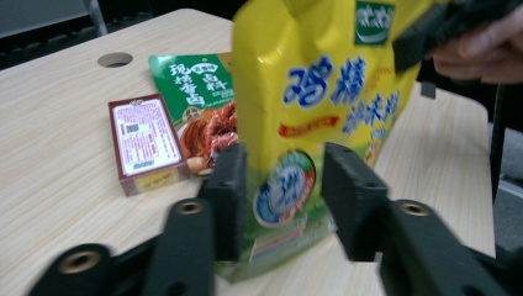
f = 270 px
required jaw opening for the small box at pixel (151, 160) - 56 millimeters
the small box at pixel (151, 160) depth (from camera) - 239 millimeters
